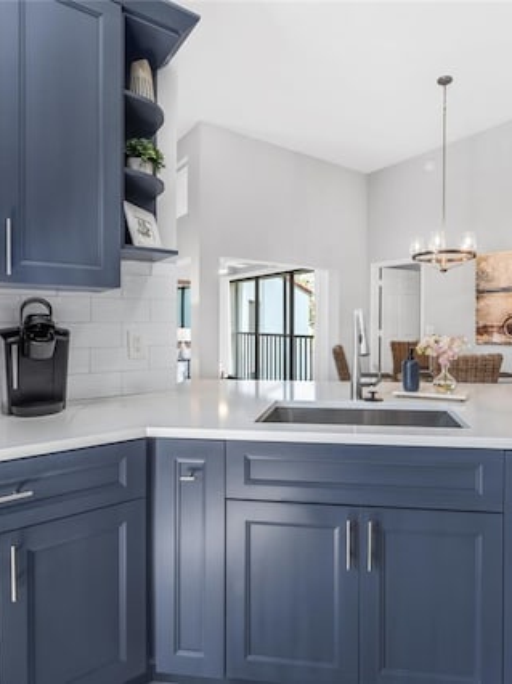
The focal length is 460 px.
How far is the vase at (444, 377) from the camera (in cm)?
200.8
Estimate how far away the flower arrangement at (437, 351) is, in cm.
204.3
